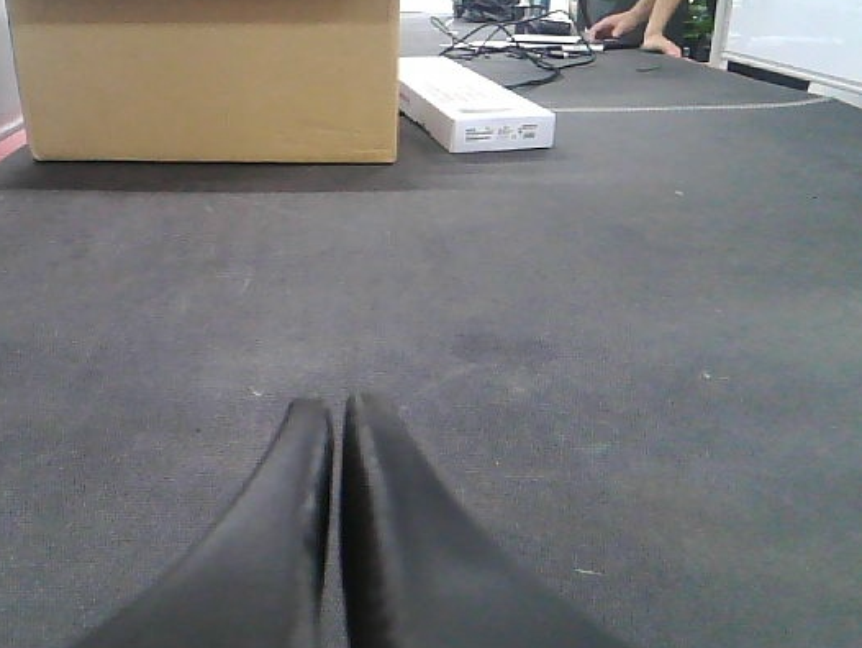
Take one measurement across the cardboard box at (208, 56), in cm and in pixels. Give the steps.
Real span ≈ 44.4 cm
Endpoints: (15, 56), (397, 56)
Span in the image = 397 − 15 = 382 px
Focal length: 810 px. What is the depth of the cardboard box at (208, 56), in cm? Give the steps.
Distance = focal length × real span ÷ span in the image = 810 × 44.4 ÷ 382 = 94.1 cm
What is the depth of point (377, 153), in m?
0.991
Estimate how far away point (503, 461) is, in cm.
42.2
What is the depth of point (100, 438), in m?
0.444
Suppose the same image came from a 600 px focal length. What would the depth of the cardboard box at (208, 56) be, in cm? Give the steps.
Distance = focal length × real span ÷ span in the image = 600 × 44.4 ÷ 382 = 69.7 cm
